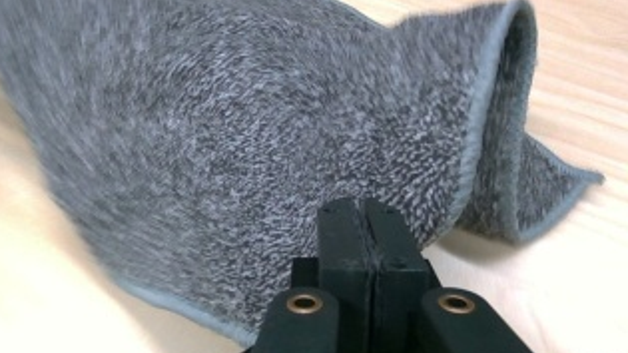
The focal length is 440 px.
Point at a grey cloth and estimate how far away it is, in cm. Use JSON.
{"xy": [224, 104], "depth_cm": 20.2}
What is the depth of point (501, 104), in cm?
14.5
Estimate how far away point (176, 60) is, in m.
0.22
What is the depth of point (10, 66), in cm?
22.4
